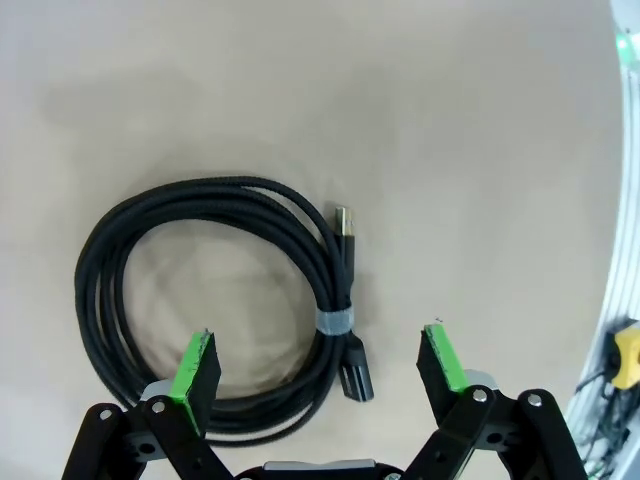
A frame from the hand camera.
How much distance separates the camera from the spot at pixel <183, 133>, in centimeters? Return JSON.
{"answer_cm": 15.4}

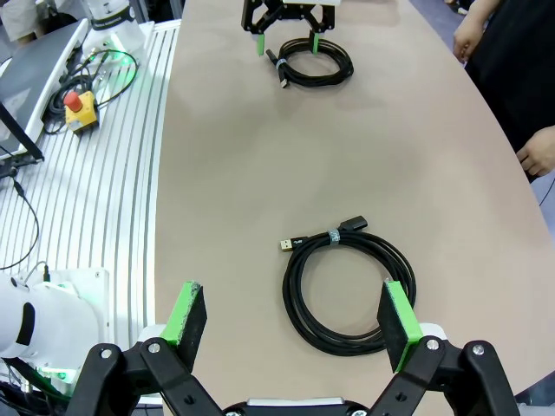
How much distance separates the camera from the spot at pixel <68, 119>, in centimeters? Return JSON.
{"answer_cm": 60.5}

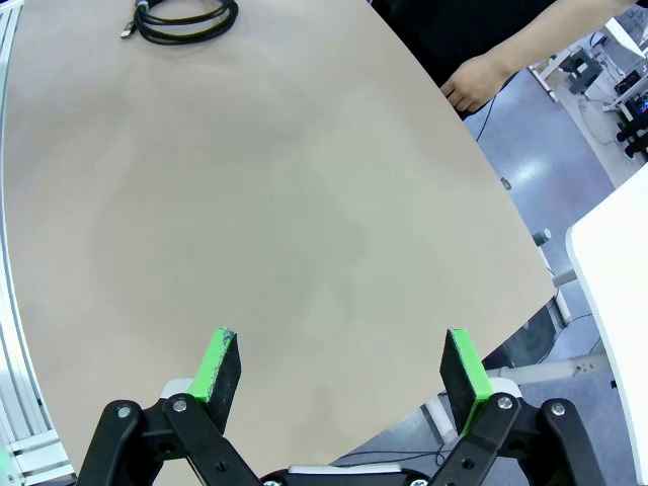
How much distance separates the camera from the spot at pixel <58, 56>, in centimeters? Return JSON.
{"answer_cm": 34.2}

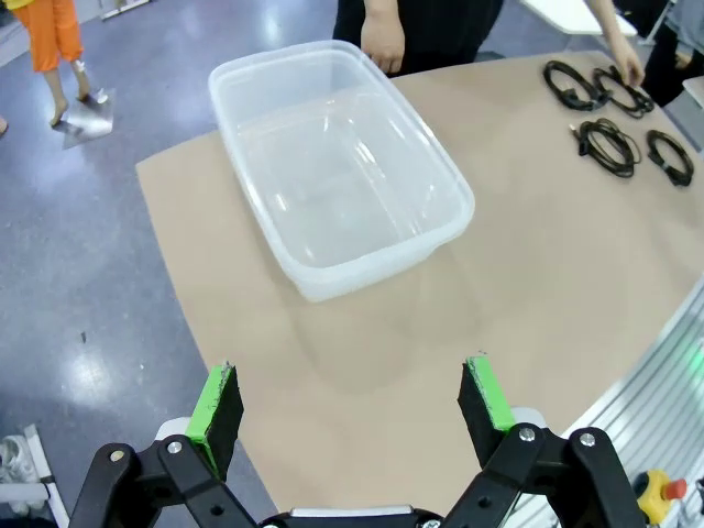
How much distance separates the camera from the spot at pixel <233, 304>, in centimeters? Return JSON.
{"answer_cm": 44.0}

